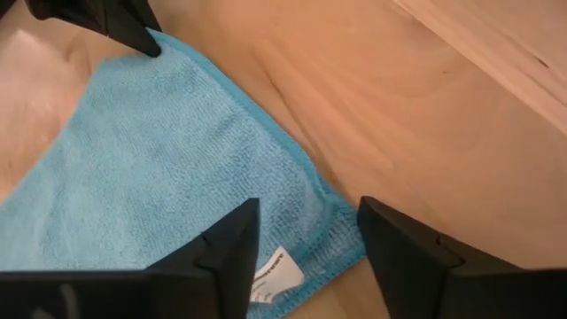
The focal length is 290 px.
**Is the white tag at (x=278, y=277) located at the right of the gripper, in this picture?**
Nope

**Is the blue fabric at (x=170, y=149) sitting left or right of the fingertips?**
Left

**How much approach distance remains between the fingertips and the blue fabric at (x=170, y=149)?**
About 0.057 meters

